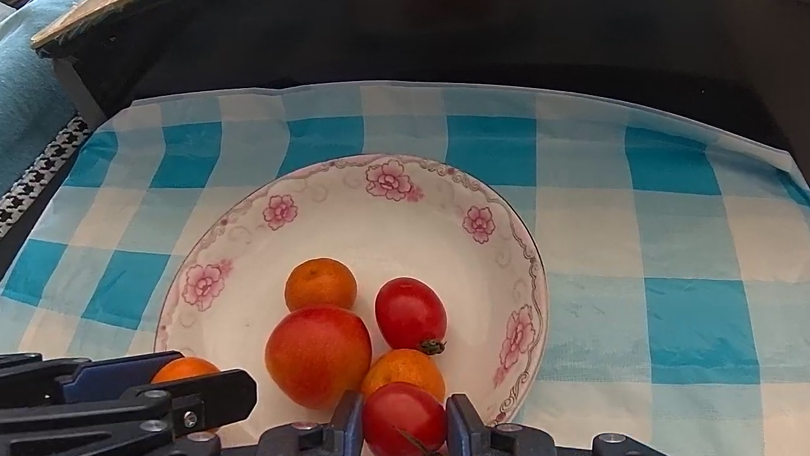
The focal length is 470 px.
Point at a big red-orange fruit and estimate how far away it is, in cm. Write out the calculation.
Pixel: (319, 347)
Opposite edges: (276, 382), (364, 325)
Span in the image = √((364 − 276)² + (382 − 325)²) = 105 px
Actual span ≈ 4.4 cm
Distance from the camera = focal length × actual span / span in the image = 470 × 4.4 / 105 = 19.7 cm
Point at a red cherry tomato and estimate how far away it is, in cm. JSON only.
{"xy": [404, 422], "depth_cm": 13.2}
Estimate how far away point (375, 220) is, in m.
0.252
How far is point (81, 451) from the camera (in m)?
0.079
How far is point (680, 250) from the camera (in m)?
0.215
